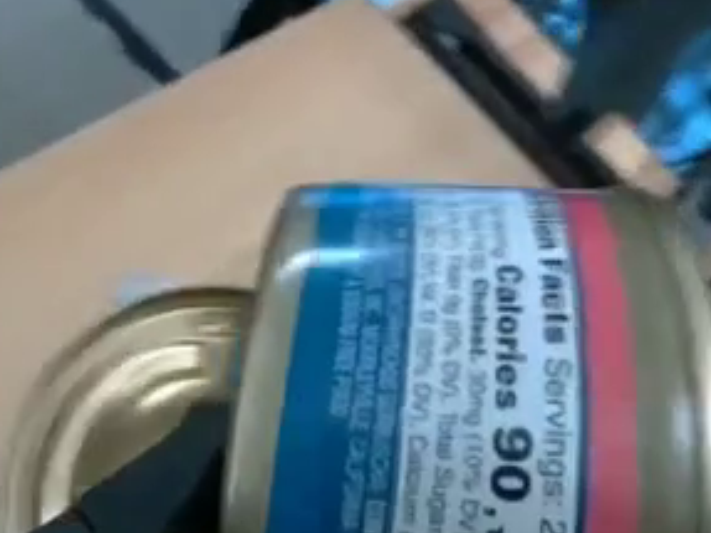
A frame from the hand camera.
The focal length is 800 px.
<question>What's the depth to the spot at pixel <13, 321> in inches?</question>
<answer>10.2 inches</answer>
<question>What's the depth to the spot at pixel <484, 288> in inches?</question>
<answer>3.2 inches</answer>
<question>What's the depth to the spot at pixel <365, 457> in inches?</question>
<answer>2.9 inches</answer>
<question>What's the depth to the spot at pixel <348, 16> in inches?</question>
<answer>16.9 inches</answer>
